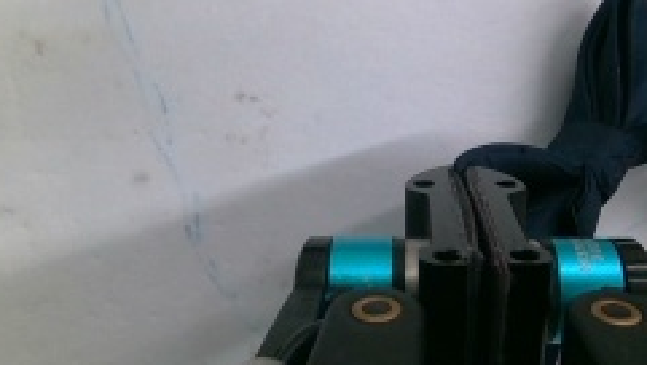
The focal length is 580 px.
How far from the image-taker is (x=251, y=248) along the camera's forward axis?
116 millimetres

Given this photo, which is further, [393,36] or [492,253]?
[393,36]

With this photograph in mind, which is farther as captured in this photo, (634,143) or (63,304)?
(634,143)

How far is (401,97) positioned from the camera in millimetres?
134

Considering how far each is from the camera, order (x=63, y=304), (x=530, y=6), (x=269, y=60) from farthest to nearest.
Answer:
(x=530, y=6) > (x=269, y=60) > (x=63, y=304)

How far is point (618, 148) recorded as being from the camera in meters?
0.135

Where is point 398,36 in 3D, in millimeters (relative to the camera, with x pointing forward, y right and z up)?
(138, 18, 35)

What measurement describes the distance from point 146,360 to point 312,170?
0.048 metres

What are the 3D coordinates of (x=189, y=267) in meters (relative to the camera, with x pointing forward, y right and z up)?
(0.111, -0.024, -0.016)

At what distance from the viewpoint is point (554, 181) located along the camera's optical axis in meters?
0.124

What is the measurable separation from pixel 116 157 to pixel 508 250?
7.3 cm

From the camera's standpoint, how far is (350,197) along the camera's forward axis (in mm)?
125

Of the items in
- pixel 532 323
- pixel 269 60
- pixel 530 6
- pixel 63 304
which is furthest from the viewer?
pixel 530 6

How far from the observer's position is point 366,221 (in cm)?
12.5

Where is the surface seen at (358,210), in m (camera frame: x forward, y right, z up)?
(0.125, 0.008, -0.006)

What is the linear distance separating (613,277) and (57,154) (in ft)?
0.310

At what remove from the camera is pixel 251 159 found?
4.71 inches

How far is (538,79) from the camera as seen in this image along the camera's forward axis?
15.0 cm

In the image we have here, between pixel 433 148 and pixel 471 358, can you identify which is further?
pixel 433 148

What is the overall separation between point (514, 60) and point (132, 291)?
106 millimetres

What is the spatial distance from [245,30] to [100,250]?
53 mm

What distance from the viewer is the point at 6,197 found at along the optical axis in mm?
104

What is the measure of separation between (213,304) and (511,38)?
101 mm
